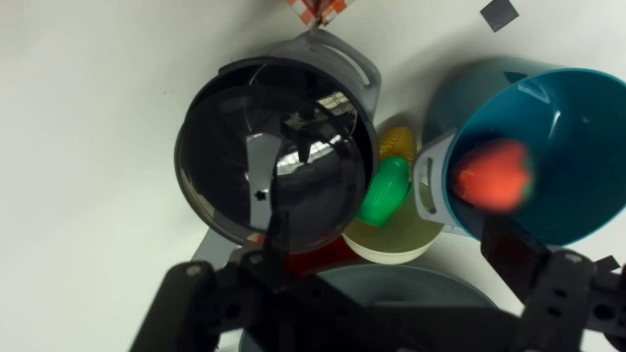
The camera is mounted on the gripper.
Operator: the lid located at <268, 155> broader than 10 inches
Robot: No.
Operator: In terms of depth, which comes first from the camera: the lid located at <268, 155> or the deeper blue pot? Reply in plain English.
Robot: The lid, I think.
